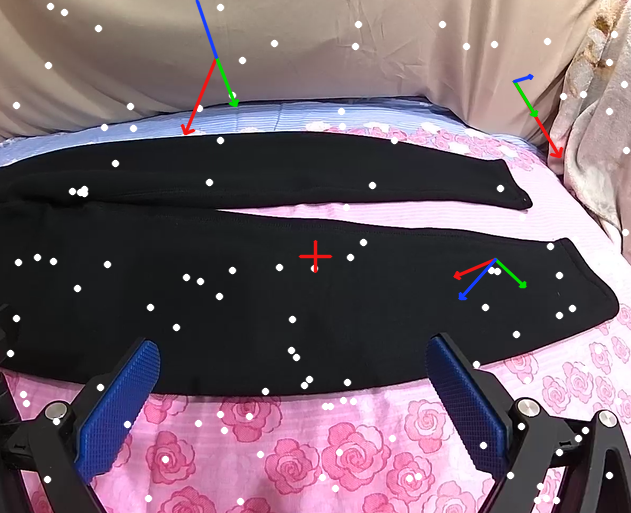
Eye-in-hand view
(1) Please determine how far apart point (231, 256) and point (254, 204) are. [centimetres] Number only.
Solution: 7.1
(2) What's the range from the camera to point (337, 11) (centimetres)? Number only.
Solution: 36.3
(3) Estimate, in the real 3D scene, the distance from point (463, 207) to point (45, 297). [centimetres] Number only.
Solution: 43.2
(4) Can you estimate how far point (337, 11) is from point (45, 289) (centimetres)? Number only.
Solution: 47.9
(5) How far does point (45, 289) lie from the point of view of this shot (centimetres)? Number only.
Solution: 21.2
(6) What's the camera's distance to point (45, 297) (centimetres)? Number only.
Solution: 20.6
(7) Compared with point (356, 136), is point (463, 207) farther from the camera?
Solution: nope
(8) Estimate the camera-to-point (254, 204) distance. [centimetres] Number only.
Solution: 31.1
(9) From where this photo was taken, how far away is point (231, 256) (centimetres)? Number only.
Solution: 26.2
